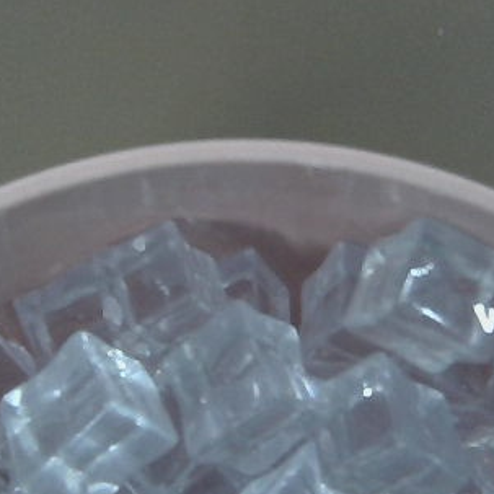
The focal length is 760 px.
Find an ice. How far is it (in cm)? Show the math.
Location: (88, 421)
Edge pixels: (18, 481), (145, 372)
Size in pixels = √((145 − 18)² + (481 − 372)²) = 167 px
Actual size ≈ 3.1 cm
Depth = focal length × actual size / size in pixels = 760 × 3.1 / 167 = 14.1 cm
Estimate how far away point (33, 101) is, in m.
0.212
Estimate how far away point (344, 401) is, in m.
0.149
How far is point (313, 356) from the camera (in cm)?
14.9
